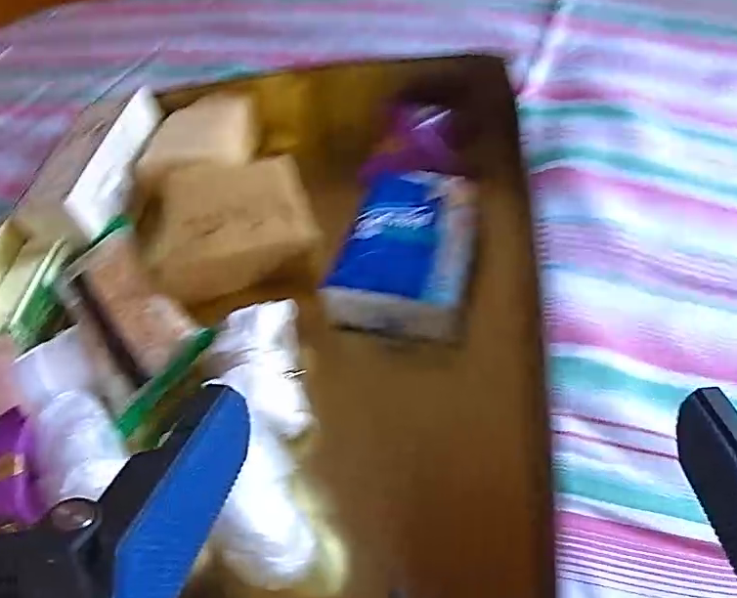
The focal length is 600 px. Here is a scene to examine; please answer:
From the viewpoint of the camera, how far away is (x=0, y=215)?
0.396m

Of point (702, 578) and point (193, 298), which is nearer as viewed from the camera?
point (702, 578)

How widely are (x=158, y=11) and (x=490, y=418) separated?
57.4cm

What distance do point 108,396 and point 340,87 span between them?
8.19 inches

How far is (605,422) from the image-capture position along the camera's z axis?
0.214m

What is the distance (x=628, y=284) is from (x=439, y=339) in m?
0.089

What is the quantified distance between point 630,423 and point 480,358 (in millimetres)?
68

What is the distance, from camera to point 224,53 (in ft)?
1.561

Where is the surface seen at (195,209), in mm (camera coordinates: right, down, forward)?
(-83, -40, 274)

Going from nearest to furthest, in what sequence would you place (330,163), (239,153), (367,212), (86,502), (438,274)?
(86,502), (438,274), (367,212), (239,153), (330,163)

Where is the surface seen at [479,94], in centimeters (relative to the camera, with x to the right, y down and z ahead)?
(6.0, -11.2, 31.3)

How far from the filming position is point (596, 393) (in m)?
0.222

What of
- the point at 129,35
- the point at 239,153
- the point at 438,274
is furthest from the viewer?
the point at 129,35

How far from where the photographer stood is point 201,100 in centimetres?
34.0

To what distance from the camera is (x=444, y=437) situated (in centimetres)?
22.9

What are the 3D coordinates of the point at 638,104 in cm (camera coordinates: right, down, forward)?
(16.7, -12.0, 33.3)

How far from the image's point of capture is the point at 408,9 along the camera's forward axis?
1.502ft

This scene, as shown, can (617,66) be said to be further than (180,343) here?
Yes

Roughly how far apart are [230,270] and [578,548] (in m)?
0.182

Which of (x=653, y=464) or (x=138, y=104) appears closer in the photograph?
(x=653, y=464)

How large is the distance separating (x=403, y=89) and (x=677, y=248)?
0.565ft

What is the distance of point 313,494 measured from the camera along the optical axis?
0.224m

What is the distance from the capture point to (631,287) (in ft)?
0.821
